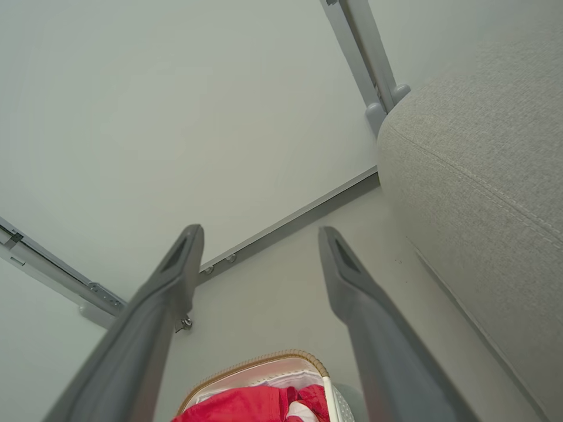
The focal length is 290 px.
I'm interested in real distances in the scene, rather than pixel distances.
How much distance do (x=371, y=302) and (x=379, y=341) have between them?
0.011 meters

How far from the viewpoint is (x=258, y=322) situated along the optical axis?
2.372 ft

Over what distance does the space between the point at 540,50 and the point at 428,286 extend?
0.409 meters

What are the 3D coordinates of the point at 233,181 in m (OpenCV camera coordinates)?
(-0.127, -0.078, 0.750)

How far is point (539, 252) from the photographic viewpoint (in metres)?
0.228

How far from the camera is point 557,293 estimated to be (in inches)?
8.54

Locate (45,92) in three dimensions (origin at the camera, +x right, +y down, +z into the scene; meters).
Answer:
(-0.508, -0.257, 0.557)

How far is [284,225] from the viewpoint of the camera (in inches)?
36.91

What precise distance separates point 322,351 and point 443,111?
476 millimetres

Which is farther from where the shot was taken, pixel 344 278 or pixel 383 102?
pixel 383 102

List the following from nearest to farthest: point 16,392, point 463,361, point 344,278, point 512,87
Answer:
point 344,278
point 512,87
point 463,361
point 16,392

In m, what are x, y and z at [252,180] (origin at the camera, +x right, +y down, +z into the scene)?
(-0.076, -0.080, 0.756)

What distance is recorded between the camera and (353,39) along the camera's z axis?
0.620 m

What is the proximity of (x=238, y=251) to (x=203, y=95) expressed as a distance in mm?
531

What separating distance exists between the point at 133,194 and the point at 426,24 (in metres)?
0.785

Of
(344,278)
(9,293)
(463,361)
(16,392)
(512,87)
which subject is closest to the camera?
(344,278)

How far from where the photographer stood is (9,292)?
601 millimetres

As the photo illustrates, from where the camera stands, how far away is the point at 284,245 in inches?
34.46

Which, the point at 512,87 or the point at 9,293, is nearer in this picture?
the point at 512,87

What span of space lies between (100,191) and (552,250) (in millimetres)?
826

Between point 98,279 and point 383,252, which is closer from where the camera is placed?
point 383,252

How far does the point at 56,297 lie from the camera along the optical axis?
27.43 inches

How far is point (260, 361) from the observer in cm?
47.5
